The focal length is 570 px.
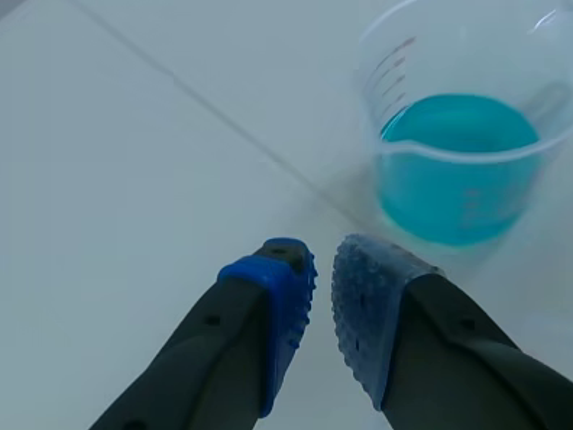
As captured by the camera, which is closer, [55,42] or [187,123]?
[187,123]

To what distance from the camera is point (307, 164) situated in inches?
12.48

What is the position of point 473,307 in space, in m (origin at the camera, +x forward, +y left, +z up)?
(0.118, -0.039, -0.019)

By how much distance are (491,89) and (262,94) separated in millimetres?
132

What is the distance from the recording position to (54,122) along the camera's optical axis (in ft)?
1.220

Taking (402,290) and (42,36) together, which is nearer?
(402,290)

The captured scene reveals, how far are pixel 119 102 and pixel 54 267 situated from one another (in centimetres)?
11.7

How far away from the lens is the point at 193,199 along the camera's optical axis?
0.321 meters

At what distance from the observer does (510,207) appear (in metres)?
0.256

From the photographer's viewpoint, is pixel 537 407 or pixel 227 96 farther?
pixel 227 96

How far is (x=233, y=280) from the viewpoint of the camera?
129 millimetres

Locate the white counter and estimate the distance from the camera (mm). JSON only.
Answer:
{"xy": [49, 190], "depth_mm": 345}

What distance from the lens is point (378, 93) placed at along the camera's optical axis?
274 mm

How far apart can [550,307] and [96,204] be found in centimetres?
24.7

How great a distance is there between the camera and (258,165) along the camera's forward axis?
32.3cm

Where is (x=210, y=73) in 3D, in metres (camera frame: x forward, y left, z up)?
(0.365, 0.048, 0.090)

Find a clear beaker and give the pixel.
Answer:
(381, 44)

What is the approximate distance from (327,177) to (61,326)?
0.163 m

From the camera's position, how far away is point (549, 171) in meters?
0.287
